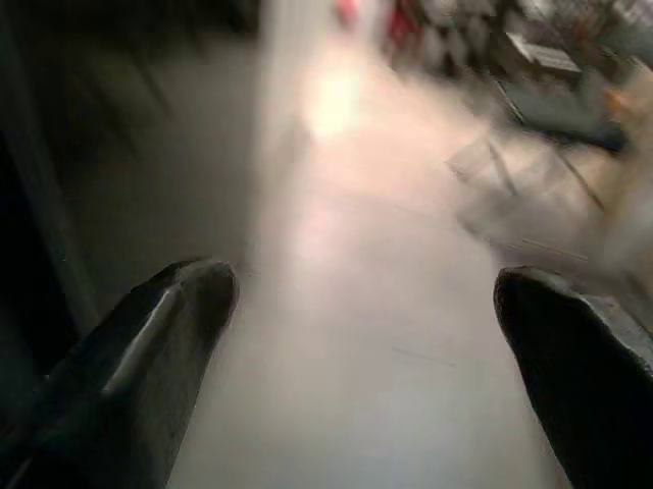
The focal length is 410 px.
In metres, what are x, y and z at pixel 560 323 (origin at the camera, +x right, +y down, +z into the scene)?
(0.044, 0.016, 0.077)

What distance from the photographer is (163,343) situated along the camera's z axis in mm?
68

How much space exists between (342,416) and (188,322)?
0.841m

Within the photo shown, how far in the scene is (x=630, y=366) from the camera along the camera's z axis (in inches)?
2.41

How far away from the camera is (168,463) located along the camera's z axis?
0.238ft

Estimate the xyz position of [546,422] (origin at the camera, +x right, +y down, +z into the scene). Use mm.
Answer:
(44, 37, 82)

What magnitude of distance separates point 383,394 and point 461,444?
0.601 ft

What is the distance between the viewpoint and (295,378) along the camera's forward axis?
875 millimetres

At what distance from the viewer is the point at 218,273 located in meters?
0.094

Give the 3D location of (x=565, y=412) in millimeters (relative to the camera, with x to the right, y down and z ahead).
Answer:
(44, 32, 75)

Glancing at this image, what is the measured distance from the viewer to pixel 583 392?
70 mm

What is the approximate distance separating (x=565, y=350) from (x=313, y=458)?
2.687 feet

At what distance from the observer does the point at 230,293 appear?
0.104 metres

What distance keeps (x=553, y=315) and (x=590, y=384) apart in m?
0.015

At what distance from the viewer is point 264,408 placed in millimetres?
826

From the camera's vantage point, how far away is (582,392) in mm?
70

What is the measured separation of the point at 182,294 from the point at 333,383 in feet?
2.830

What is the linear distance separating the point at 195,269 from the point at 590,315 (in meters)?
0.073
